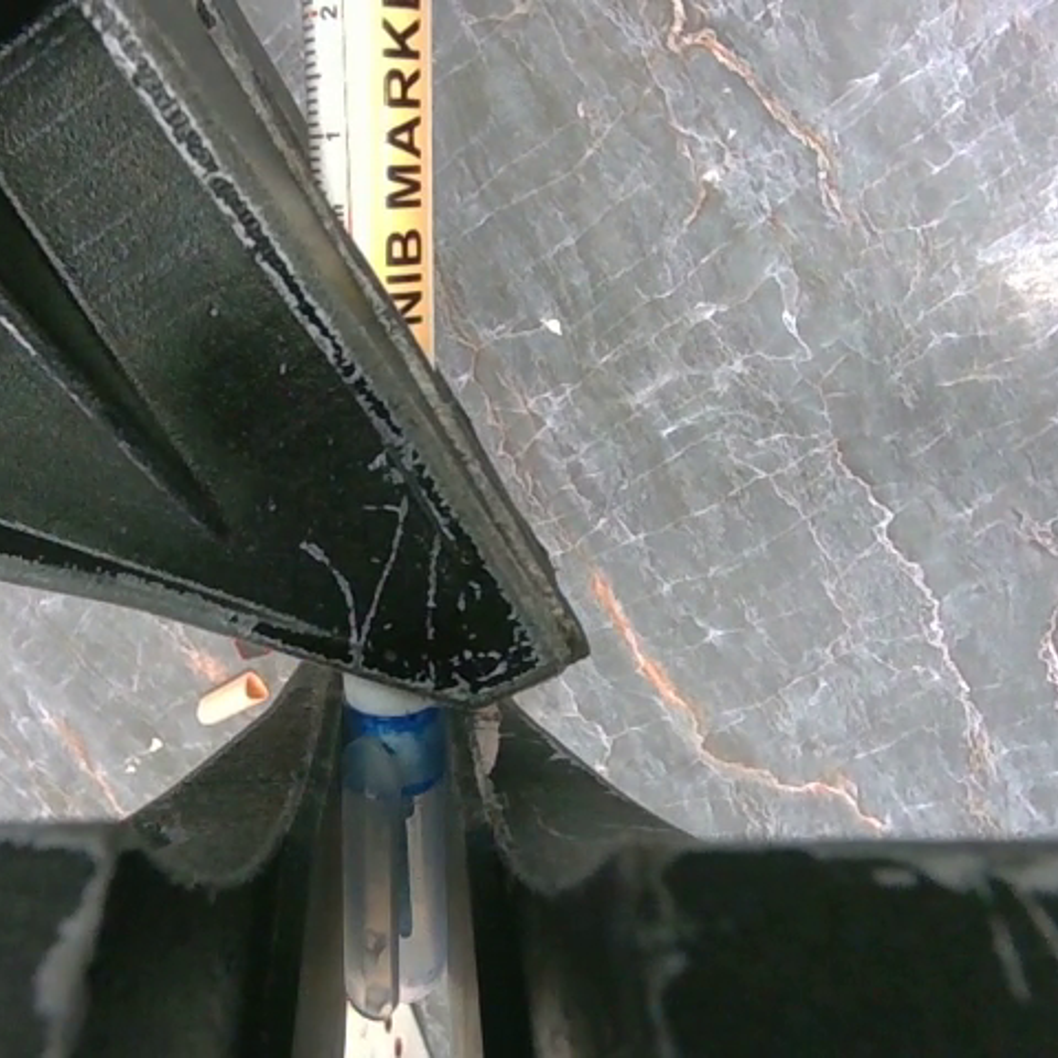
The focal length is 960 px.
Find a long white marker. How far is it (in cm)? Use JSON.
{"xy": [373, 170], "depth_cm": 8.7}
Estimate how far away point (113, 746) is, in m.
0.428
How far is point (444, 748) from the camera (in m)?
0.106
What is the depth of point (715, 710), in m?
0.308
